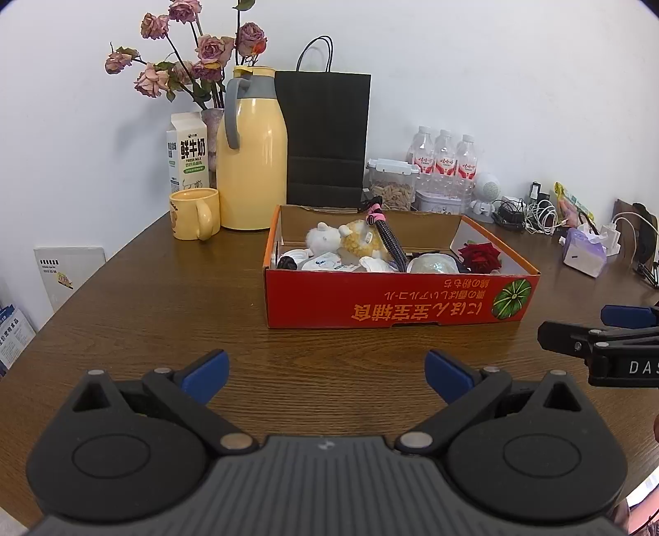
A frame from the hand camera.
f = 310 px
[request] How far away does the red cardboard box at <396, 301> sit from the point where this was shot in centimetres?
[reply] 31.1 cm
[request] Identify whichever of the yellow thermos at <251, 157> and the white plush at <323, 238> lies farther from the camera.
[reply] the yellow thermos
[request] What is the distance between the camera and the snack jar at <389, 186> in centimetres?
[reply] 66.6 cm
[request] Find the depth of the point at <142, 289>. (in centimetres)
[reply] 36.9 cm
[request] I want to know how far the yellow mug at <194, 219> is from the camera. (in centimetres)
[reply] 49.8 cm
